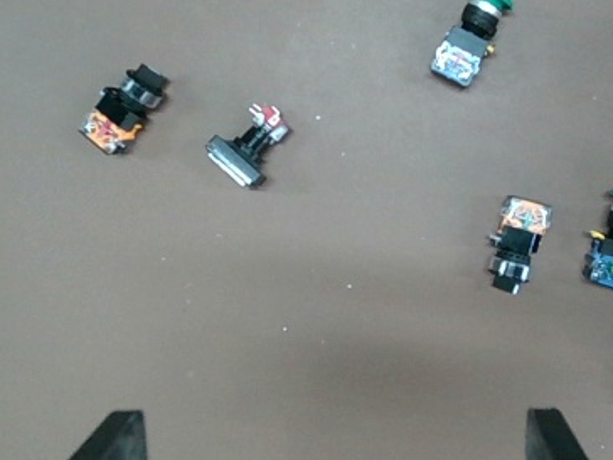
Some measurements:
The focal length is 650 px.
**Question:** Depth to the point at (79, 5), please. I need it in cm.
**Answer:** Around 56.8 centimeters.

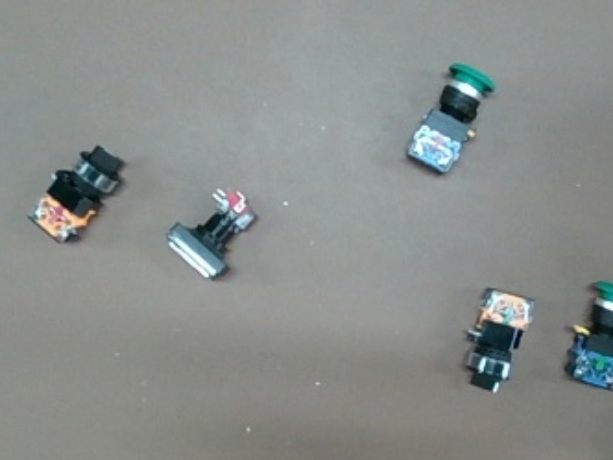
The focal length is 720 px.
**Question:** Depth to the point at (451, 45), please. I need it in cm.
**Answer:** Around 55.7 centimeters.

